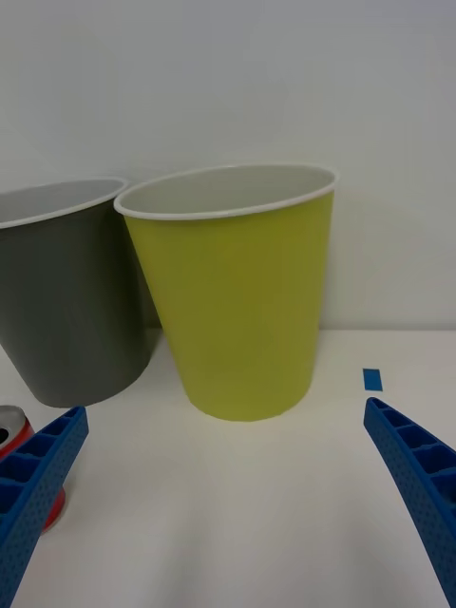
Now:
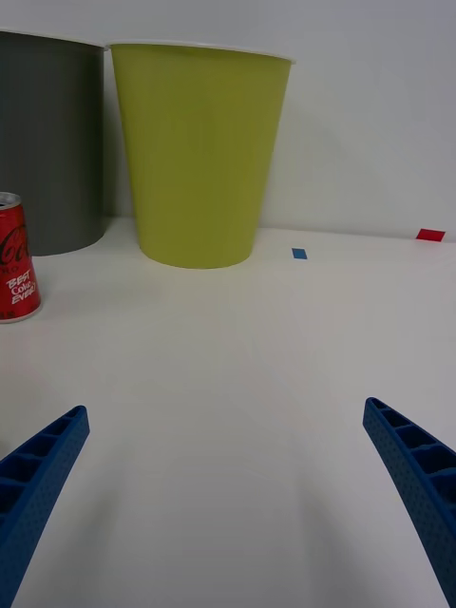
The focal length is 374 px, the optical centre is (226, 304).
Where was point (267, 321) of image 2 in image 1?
[322, 535]
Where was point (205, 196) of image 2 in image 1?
[240, 355]
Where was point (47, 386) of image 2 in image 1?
out of view
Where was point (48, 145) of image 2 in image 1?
[70, 311]
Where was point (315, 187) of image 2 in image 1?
[390, 281]
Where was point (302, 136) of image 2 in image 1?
[367, 228]
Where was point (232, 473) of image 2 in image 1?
out of view
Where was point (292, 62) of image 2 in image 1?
[333, 187]
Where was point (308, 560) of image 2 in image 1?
out of view
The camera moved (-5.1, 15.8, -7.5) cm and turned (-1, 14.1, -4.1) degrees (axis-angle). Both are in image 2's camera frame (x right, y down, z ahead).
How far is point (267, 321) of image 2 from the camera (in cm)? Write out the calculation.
In image 1: (322, 535)
Lens distortion: small
Without the rotation = (322, 535) rotated by (1, -14.1, 4.1) degrees = (212, 523)
Parallax in y = 523 - 321 = 202 px
Pixels from centre = 523 - 304 = 219 px
Depth = (focal length * move down - pixels from centre * move ahead) / parallax = (374 * 15.8 - 219 * (-7.5)) / 202 = (5909.2 - (-1642.5)) / 202 = 7551.7 / 202 = 37.4 cm
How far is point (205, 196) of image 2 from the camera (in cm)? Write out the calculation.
In image 1: (240, 355)
Lens distortion: small
Without the rotation = (240, 355) rotated by (1, -14.1, 4.1) degrees = (143, 347)
Parallax in y = 347 - 196 = 151 px
Pixels from centre = 347 - 304 = 43 px
Depth = (focal length * move down - pixels from centre * move ahead) / parallax = (374 * 15.8 - 43 * (-7.5)) / 151 = (5909.2 - (-322.5)) / 151 = 6231.7 / 151 = 41.3 cm
